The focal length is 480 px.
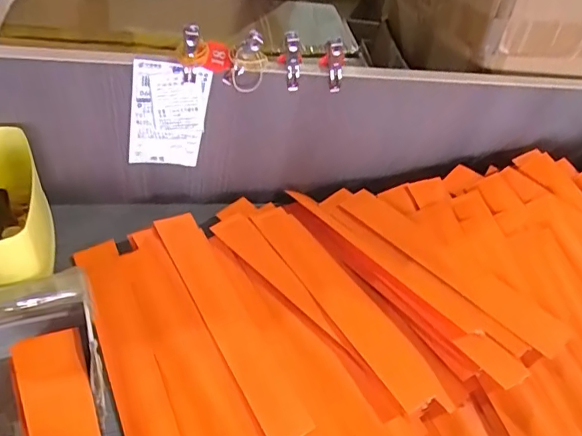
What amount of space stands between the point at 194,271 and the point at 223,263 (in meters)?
0.032

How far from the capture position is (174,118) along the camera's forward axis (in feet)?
1.683

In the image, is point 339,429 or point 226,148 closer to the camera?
point 339,429

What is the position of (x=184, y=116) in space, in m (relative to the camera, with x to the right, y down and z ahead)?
(-0.114, -0.108, 0.513)

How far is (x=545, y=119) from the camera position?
60.5cm

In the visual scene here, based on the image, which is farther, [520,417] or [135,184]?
[135,184]

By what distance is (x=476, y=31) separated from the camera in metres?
0.571

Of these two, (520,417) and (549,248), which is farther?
(549,248)

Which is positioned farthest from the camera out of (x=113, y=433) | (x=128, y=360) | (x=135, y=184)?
(x=135, y=184)

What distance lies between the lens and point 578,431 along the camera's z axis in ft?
1.393

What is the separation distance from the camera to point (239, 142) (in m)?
0.555

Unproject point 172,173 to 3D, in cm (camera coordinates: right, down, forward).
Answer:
(-14.2, -5.3, 57.6)

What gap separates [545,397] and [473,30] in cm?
41.3

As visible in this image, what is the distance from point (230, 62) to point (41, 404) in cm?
34.8

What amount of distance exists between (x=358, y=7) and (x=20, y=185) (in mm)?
1742

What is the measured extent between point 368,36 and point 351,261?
20.49 inches

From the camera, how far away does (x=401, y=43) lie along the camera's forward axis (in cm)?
76.4

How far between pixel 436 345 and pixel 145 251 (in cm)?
32.3

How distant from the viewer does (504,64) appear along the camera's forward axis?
576 millimetres

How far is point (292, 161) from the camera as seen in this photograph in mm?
597

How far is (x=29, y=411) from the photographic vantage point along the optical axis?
1.282ft

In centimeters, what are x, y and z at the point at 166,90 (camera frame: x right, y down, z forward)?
(-12.5, -12.9, 48.4)

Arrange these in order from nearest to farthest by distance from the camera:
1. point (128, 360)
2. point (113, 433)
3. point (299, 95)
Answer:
point (113, 433)
point (128, 360)
point (299, 95)
